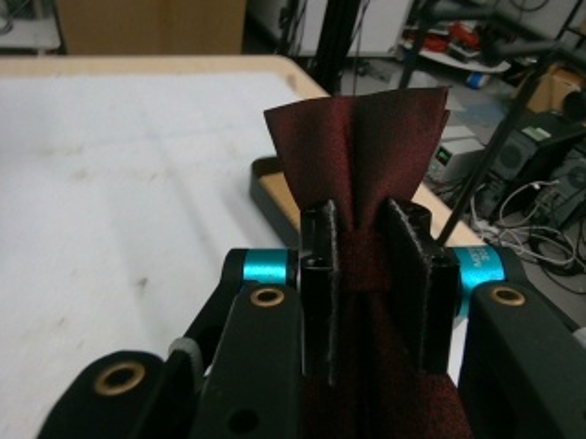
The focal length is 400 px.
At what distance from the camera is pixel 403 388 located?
3.49 inches

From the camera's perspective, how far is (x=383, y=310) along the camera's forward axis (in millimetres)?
98

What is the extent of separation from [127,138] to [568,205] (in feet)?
5.086

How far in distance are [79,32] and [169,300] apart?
5.609 ft

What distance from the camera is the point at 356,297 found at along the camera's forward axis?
0.335 feet

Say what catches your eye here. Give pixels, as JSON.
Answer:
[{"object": "dark red bow tie", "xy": [358, 145]}]

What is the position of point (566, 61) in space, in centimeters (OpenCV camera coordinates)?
(13.8, -8.0, 19.0)

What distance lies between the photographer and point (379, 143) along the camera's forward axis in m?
0.113

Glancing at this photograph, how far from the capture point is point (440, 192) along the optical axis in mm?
1511

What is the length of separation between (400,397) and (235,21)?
1981 millimetres

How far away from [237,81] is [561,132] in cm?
135.1

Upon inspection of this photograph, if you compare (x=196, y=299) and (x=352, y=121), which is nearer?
(x=352, y=121)

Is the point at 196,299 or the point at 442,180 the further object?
the point at 442,180

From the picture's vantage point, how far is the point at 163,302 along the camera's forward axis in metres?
0.266

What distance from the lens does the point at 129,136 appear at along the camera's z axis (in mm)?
393

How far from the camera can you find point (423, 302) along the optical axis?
0.256 ft

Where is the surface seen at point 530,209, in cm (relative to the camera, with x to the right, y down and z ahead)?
(93.2, -3.9, 149.8)

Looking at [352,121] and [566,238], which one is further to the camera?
[566,238]
